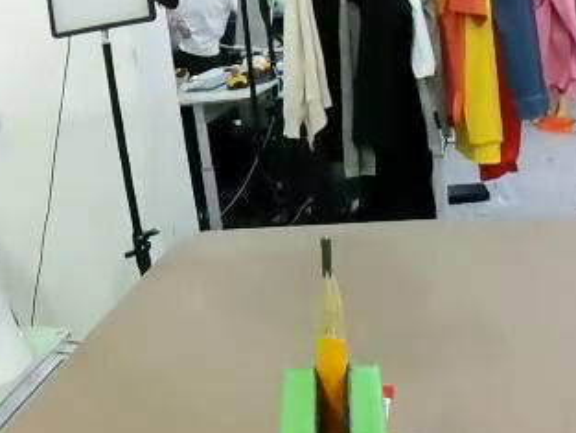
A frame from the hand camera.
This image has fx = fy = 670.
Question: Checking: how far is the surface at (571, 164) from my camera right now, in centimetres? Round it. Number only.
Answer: 391

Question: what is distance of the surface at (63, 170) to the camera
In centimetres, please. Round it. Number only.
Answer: 172

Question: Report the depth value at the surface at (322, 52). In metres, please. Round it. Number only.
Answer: 1.88

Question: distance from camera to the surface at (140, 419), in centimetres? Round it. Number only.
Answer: 52

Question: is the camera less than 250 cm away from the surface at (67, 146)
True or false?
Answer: True

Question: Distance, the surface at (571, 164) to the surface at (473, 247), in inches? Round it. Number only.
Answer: 139

